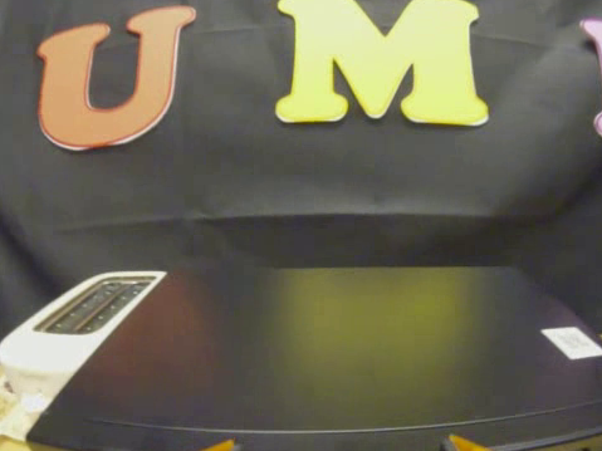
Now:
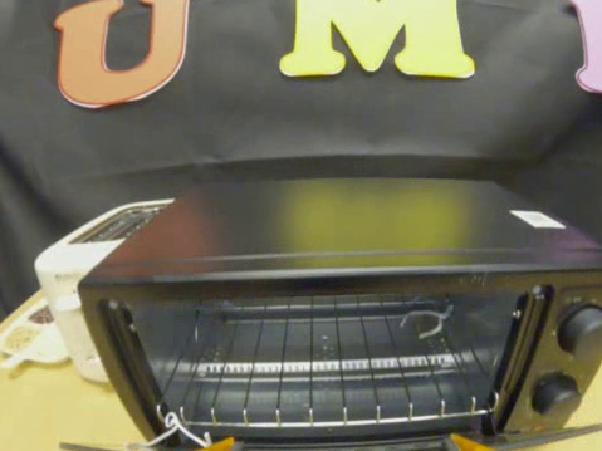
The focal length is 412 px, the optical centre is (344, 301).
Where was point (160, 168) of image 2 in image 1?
[147, 222]
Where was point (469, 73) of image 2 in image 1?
[481, 120]
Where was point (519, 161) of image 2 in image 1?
[533, 218]
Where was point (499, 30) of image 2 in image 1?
[514, 70]
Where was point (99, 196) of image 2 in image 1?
[83, 250]
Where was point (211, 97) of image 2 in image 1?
[202, 143]
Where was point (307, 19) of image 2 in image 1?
[306, 56]
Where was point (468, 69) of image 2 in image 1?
[480, 116]
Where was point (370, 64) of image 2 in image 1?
[374, 110]
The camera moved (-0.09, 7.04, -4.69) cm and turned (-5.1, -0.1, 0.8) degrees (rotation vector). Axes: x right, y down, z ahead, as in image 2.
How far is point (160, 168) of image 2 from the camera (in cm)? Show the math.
Same point in image 1: (147, 222)
Lens distortion: too large to triangulate
Depth ≈ 64.6 cm
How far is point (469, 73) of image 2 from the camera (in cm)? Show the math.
Same point in image 1: (481, 120)
Lens distortion: too large to triangulate
Depth ≈ 60.8 cm
